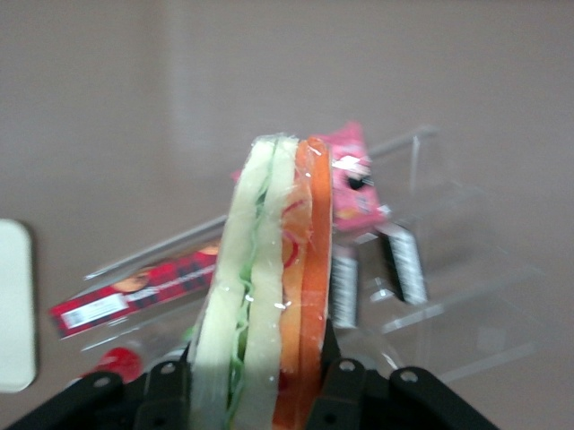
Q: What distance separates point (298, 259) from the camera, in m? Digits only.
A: 0.140
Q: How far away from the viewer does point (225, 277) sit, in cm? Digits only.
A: 13.4
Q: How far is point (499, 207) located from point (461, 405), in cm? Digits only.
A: 46.1
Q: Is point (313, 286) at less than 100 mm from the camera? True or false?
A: false
